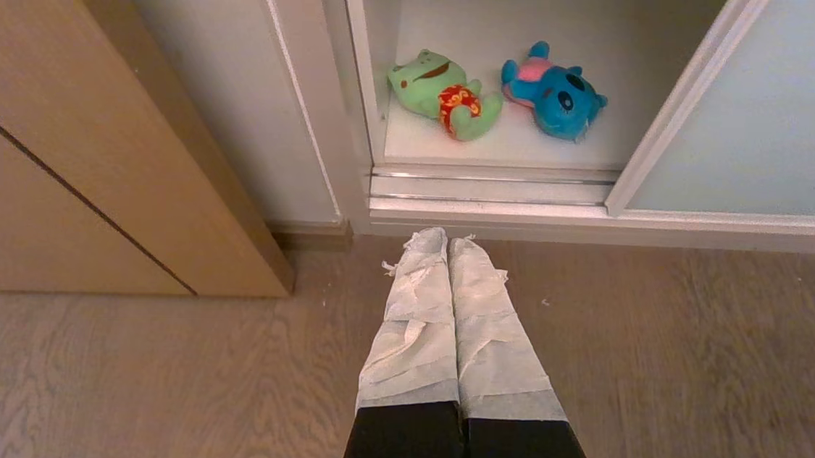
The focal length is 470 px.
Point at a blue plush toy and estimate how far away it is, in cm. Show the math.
Position in the image: (547, 87)
Edges: (523, 62), (589, 125)
Size in pixels = sqrt((589 - 523)**2 + (125 - 62)**2) = 91 px
Physical size ~ 15.0 cm
Distance from the camera = focal length * physical size / size in pixels = 470 * 15.0 / 91 = 77.5 cm
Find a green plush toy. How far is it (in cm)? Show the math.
Position in the image: (435, 91)
Edges: (399, 65), (491, 124)
Size in pixels = sqrt((491 - 399)**2 + (124 - 65)**2) = 109 px
Physical size ~ 18.1 cm
Distance from the camera = focal length * physical size / size in pixels = 470 * 18.1 / 109 = 78.0 cm
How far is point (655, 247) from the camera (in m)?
0.785
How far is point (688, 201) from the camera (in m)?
0.704
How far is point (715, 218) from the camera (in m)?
0.730
